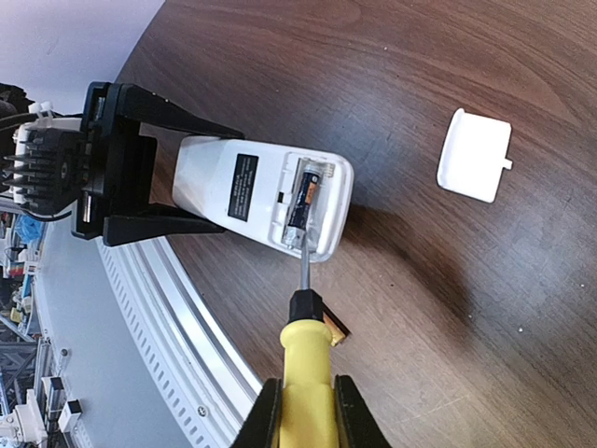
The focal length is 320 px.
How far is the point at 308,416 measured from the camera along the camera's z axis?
0.229 feet

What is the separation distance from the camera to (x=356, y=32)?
21.6 cm

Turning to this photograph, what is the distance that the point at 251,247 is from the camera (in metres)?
0.241

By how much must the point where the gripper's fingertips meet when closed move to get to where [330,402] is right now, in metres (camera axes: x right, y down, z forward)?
(0.006, -0.006, -0.016)

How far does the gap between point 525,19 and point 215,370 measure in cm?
36.0

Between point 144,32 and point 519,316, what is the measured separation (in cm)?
65.7

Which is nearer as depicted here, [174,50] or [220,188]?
[220,188]

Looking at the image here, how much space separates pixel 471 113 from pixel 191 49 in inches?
13.26

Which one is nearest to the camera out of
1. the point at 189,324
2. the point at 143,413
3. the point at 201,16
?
the point at 189,324

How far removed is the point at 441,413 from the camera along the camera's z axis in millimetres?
149

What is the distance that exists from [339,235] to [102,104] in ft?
0.529

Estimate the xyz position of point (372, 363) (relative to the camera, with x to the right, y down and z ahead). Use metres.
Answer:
(0.043, 0.086, 0.177)

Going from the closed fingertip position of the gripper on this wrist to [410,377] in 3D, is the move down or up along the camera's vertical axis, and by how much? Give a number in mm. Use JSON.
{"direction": "down", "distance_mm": 37}

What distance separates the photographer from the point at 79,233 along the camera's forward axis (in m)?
0.168

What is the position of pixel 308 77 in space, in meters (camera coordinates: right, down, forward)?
(0.004, -0.115, 0.234)

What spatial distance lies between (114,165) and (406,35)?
0.217m

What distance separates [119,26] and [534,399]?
2.393ft

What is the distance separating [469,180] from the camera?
6.31 inches

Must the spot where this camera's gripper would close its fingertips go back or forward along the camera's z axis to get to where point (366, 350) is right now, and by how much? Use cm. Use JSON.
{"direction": "forward", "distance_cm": 8.9}

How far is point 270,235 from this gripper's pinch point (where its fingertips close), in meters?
0.089

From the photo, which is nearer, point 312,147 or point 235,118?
point 312,147

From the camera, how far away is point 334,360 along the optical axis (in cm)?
19.1

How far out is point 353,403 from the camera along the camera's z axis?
75 mm

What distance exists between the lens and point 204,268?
0.266m

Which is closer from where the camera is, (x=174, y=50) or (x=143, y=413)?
(x=143, y=413)

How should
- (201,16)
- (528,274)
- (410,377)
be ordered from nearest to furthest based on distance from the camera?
(528,274) → (410,377) → (201,16)

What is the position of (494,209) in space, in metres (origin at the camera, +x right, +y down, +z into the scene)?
(0.106, -0.007, 0.153)
